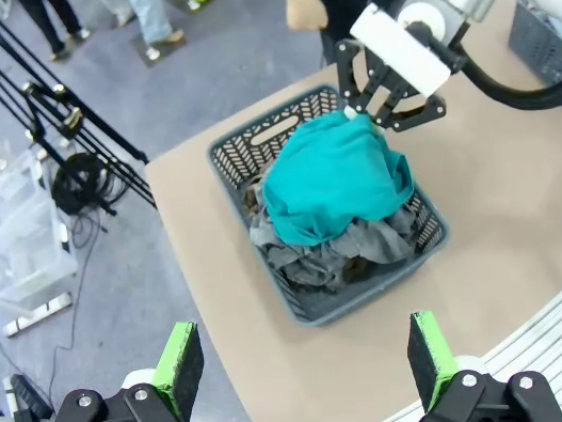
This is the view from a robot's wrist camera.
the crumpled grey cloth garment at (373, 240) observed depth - 0.456 m.
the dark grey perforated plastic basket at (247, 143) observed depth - 0.587 m.
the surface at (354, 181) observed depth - 0.368 m.
